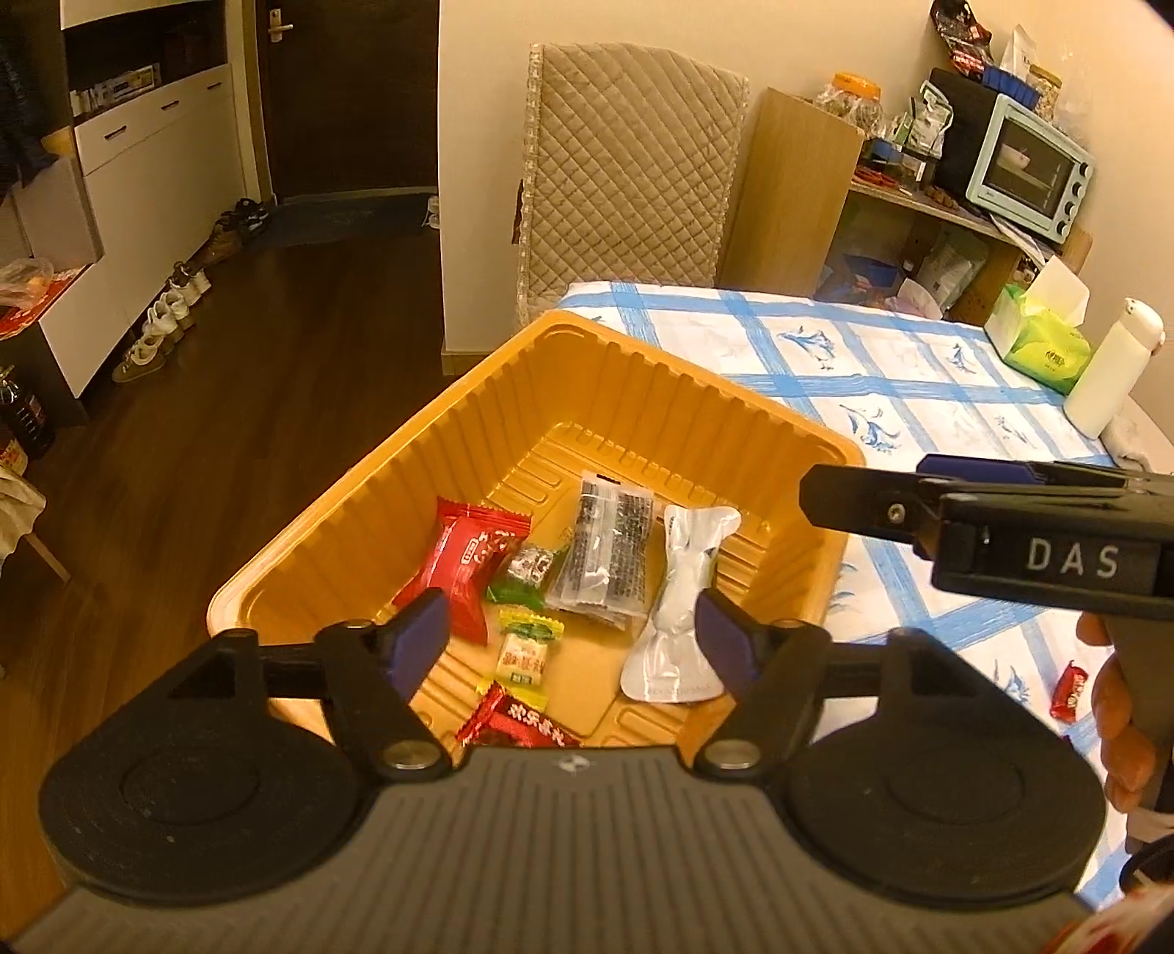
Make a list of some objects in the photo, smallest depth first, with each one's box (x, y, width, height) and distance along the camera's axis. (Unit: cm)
- red snack packet: [456, 682, 124, 66], 21.7 cm
- clear snack packet: [621, 506, 120, 197], 24.3 cm
- yellow candy packet: [495, 607, 69, 85], 25.0 cm
- red snack packet: [393, 498, 138, 147], 25.8 cm
- green candy packet: [486, 545, 72, 66], 26.4 cm
- clear snack packet: [546, 473, 109, 153], 26.5 cm
- orange plastic basket: [208, 312, 655, 448], 35.4 cm
- beige quilted chair: [518, 43, 232, 282], 93.2 cm
- shoe: [112, 334, 54, 50], 143.7 cm
- shoe: [143, 298, 41, 56], 150.7 cm
- shoe: [158, 288, 37, 42], 159.8 cm
- shoe: [168, 261, 32, 46], 168.0 cm
- shoe: [192, 214, 51, 54], 196.7 cm

